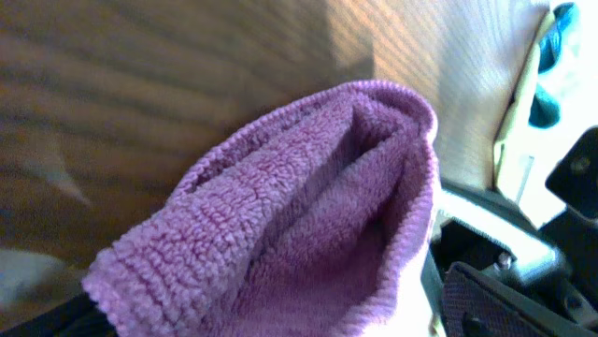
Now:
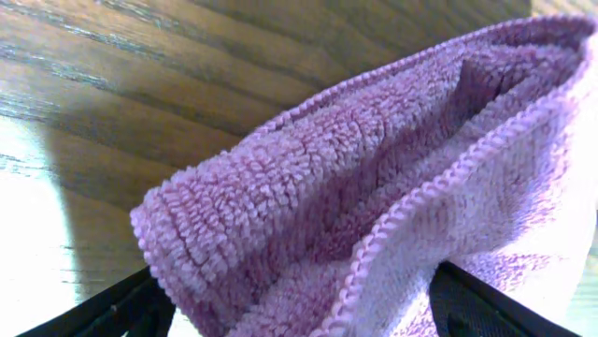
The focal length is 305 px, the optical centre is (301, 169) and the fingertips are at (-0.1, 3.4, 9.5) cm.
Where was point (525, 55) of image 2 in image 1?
[390, 118]
